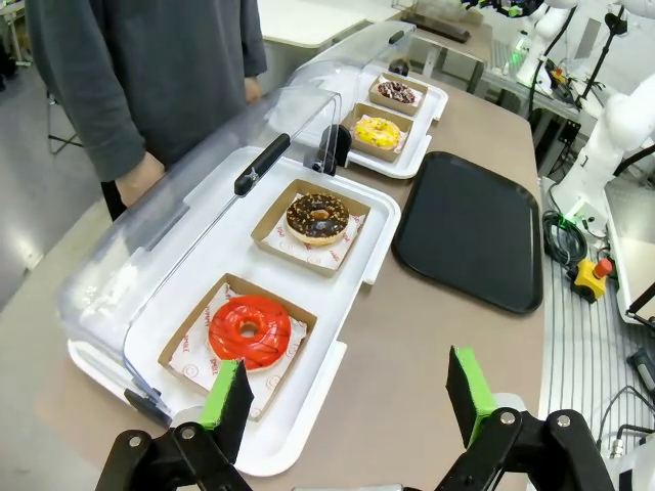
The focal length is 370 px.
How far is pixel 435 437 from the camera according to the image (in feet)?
1.269

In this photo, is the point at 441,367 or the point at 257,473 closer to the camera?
the point at 257,473

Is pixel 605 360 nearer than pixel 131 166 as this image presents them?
No

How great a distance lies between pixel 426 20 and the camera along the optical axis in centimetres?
155.5

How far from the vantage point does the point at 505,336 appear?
488 mm

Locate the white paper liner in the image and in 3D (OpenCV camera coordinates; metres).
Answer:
(198, 361), at (-0.150, 0.129, 0.401)

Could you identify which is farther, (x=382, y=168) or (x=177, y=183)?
(x=382, y=168)

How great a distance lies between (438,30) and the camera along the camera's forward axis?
148.9cm

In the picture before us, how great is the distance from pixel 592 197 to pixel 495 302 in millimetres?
609

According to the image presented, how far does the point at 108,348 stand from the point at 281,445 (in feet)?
0.681

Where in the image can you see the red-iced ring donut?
(250, 330)

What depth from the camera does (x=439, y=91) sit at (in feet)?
2.962

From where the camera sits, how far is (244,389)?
0.469 feet

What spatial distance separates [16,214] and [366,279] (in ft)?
6.596

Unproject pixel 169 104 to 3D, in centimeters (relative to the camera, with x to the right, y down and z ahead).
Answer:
(-25.6, -23.7, 53.3)

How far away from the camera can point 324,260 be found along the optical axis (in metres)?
0.522

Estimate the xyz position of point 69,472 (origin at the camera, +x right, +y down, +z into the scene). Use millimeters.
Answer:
(-408, 350, 407)

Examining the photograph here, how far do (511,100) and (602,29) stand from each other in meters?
1.000

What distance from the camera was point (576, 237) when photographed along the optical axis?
840mm
